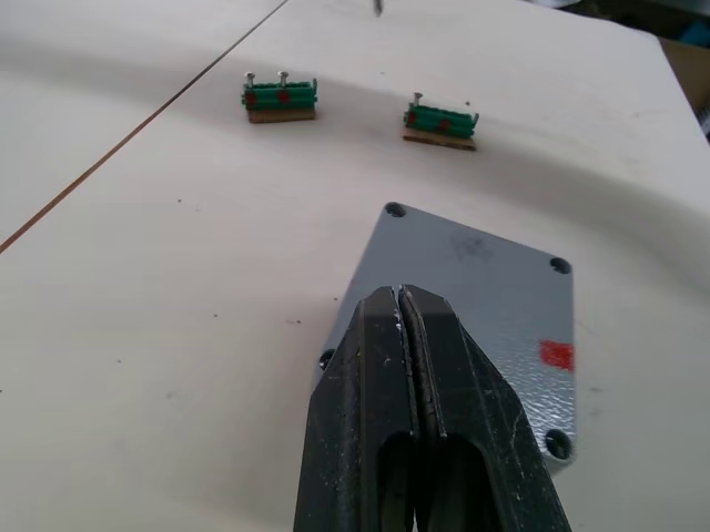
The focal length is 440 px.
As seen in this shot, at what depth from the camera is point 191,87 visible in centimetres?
28.7

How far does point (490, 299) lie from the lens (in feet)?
0.46

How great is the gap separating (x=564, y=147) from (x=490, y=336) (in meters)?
0.24

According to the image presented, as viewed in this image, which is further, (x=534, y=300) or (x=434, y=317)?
(x=534, y=300)

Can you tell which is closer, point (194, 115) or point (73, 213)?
point (73, 213)

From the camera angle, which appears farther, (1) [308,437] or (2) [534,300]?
(2) [534,300]

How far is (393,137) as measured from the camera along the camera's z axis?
0.28 m

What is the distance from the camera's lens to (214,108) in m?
0.28

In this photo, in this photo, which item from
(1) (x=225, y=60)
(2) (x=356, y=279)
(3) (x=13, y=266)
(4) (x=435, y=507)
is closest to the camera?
(4) (x=435, y=507)

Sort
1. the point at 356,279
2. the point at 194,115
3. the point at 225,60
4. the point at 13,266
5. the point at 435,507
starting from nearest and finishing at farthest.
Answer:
the point at 435,507, the point at 356,279, the point at 13,266, the point at 194,115, the point at 225,60

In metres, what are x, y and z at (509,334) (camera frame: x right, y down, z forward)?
(0.046, 0.021, 0.131)

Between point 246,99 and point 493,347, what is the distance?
0.698ft

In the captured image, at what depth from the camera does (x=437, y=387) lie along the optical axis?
63mm

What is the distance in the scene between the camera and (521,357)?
12.7 cm

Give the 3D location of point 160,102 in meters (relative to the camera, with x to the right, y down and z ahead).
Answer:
(-0.123, -0.101, 0.270)

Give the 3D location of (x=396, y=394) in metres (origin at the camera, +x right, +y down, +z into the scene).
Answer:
(0.006, 0.018, 0.062)

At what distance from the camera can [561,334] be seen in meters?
0.13

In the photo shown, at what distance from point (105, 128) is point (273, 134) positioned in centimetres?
9.4

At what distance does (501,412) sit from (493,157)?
0.26 metres

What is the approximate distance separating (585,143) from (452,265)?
0.797 ft

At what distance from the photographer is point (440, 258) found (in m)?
0.15

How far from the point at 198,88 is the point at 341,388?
0.28 metres

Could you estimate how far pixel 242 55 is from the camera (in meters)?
0.32
